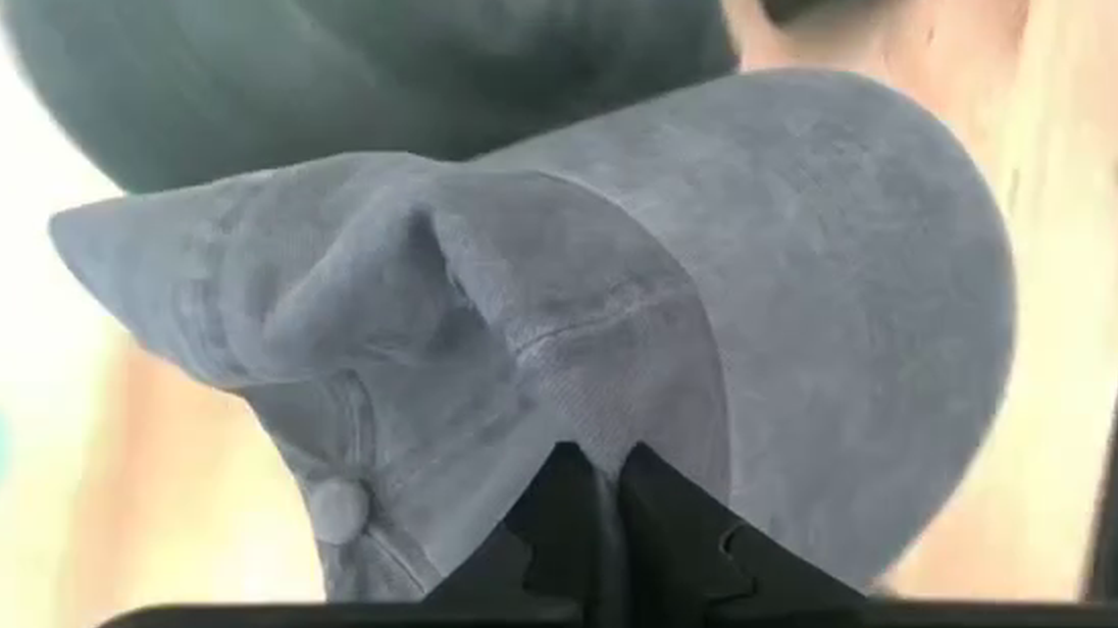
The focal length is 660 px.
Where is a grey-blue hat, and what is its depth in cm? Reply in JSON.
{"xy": [764, 276], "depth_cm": 12.8}
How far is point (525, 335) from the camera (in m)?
0.104
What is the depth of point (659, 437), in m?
0.112
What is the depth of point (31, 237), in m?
0.215
